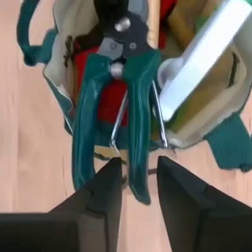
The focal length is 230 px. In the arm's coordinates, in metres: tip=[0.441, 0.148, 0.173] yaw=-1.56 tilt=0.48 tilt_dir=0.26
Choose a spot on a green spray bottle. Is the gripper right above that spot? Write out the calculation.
Green spray bottle: at (198, 59)
Going straight down, the gripper lands at: (141, 165)
Offset right in the image ≈ 0.034 m
Offset up in the image ≈ 0.062 m
Image right, in the arm's axes = (cos(yaw), sin(yaw)) = (cos(-1.56), sin(-1.56)) = (0.011, -1.000)
Image up, in the arm's axes = (-sin(yaw), cos(yaw)) = (1.000, 0.011)
Move = offset right · image right + offset up · image up = 0.034 · (0.011, -1.000) + 0.062 · (1.000, 0.011) = (0.062, -0.033) m
Target = tip + move = (0.441, 0.148) + (0.062, -0.033) = (0.503, 0.115) m
Length of the move = √(0.062² + (-0.033)²) = 0.070 m
Lined up (within 0.02 m)? 0.070 ≥ 0.02, so no
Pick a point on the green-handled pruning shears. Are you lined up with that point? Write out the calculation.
Green-handled pruning shears: at (138, 105)
Going straight down, the gripper lands at: (141, 165)
Offset right in the image ≈ -0.001 m
Offset up in the image ≈ 0.031 m
Image right, in the arm's axes = (cos(yaw), sin(yaw)) = (cos(-1.56), sin(-1.56)) = (0.011, -1.000)
Image up, in the arm's axes = (-sin(yaw), cos(yaw)) = (1.000, 0.011)
Move = offset right · image right + offset up · image up = -0.001 · (0.011, -1.000) + 0.031 · (1.000, 0.011) = (0.031, 0.001) m
Target = tip + move = (0.441, 0.148) + (0.031, 0.001) = (0.472, 0.149) m
Length of the move = √(0.031² + 0.001²) = 0.031 m
Lined up (within 0.02 m)? 0.031 ≥ 0.02, so no
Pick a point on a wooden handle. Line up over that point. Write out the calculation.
Wooden handle: at (154, 17)
Going straight down, the gripper lands at: (141, 165)
Offset right in the image ≈ 0.008 m
Offset up in the image ≈ 0.090 m
Image right, in the arm's axes = (cos(yaw), sin(yaw)) = (cos(-1.56), sin(-1.56)) = (0.011, -1.000)
Image up, in the arm's axes = (-sin(yaw), cos(yaw)) = (1.000, 0.011)
Move = offset right · image right + offset up · image up = 0.008 · (0.011, -1.000) + 0.090 · (1.000, 0.011) = (0.090, -0.007) m
Target = tip + move = (0.441, 0.148) + (0.090, -0.007) = (0.531, 0.141) m
Length of the move = √(0.090² + (-0.007)²) = 0.090 m
Lined up before the move (within 0.02 m)? 0.090 ≥ 0.02, so no
